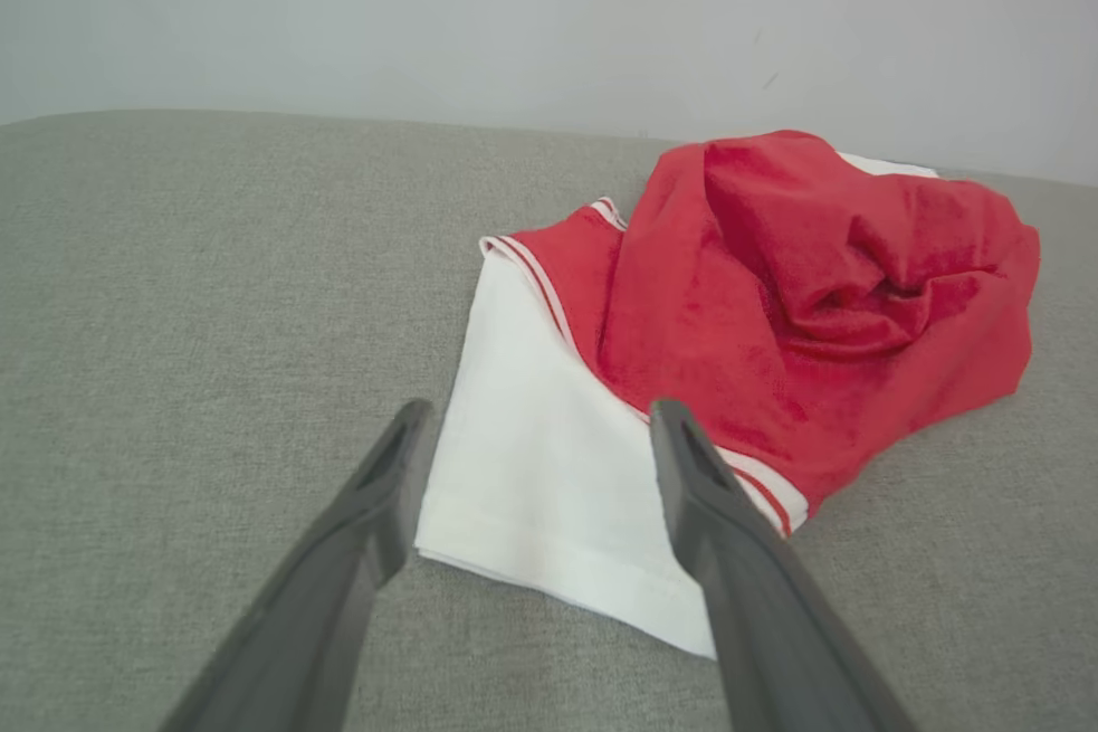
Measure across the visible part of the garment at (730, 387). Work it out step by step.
Real size ~ 16.6 cm
Edge pixels: (471, 311), (898, 436)
Size in pixels = sqrt((898 - 471)**2 + (436 - 311)**2) = 445 px
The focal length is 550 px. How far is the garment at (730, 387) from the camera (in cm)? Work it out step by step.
Distance = focal length * real size / size in pixels = 550 * 16.6 / 445 = 20.5 cm
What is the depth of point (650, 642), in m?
0.172
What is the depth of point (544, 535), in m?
0.177
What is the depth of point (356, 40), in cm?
47.0
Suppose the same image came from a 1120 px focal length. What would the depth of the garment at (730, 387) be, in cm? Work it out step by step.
Distance = focal length * real size / size in pixels = 1120 * 16.6 / 445 = 41.8 cm
